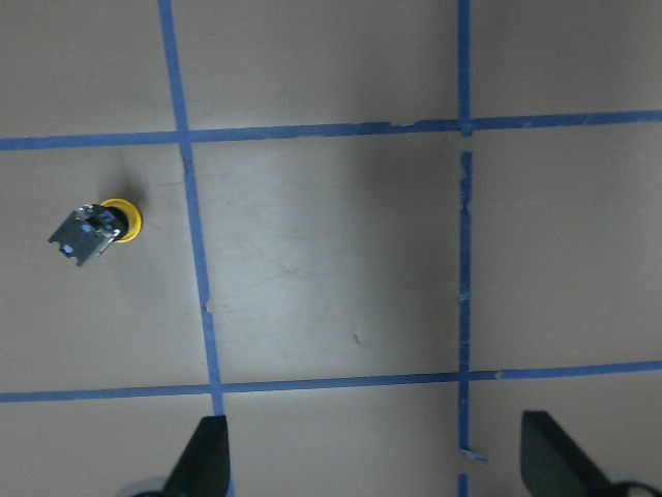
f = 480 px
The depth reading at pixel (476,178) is 422 millimeters.
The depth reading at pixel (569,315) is 456 millimeters.
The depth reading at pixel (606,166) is 422 millimeters.
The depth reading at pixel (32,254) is 430 millimeters.
